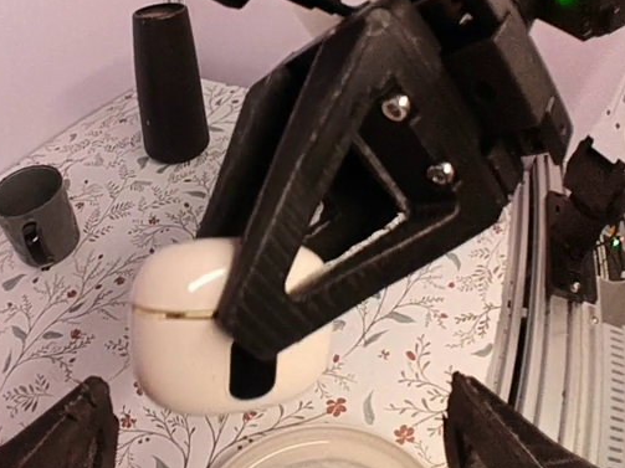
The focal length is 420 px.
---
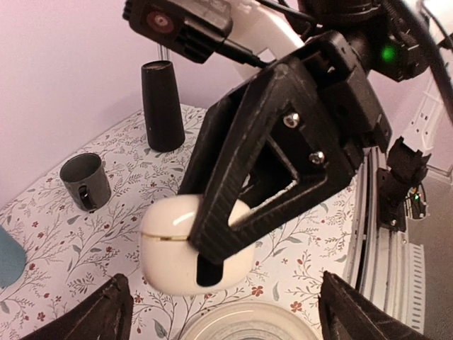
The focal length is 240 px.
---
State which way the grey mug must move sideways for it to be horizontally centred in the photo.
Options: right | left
right
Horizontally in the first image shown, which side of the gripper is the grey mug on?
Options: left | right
left
